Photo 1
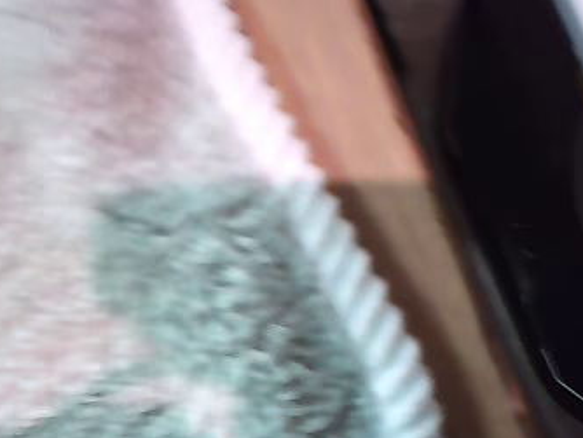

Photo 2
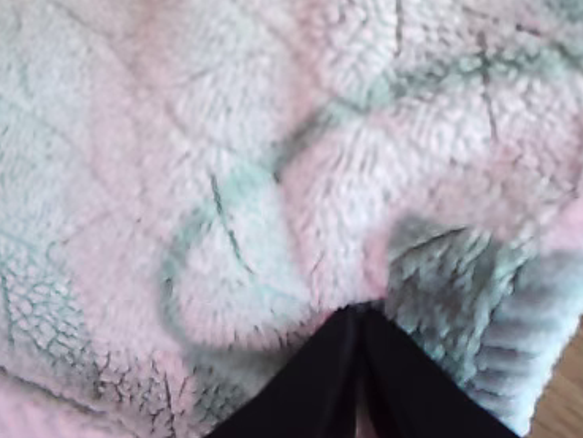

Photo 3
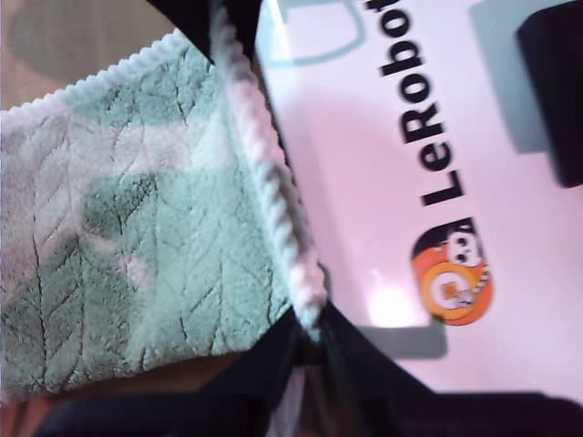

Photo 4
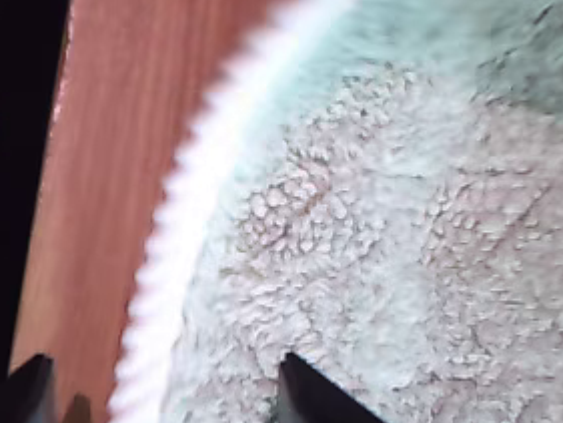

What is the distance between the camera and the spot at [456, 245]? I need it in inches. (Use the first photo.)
Around 5.8 inches.
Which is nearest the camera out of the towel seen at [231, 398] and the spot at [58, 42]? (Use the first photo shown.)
That would be the towel seen at [231, 398].
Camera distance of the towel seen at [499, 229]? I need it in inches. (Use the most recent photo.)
It's about 7.7 inches away.
